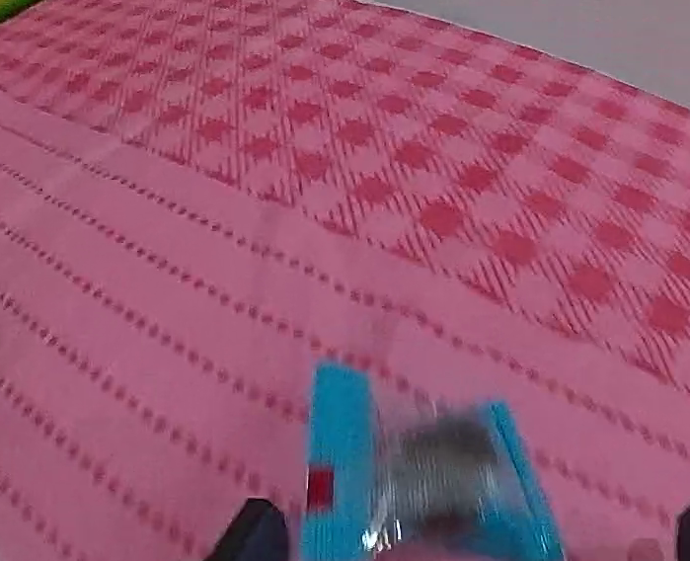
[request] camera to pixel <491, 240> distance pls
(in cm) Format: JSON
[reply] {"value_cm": 17.8}
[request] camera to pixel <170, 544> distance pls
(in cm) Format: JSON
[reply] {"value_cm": 12.0}
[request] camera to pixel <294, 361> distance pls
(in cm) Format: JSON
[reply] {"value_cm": 15.1}
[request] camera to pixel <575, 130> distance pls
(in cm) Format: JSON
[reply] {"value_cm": 22.1}
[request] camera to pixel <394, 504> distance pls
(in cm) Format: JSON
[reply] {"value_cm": 11.7}
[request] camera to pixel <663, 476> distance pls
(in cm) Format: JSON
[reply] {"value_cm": 12.2}
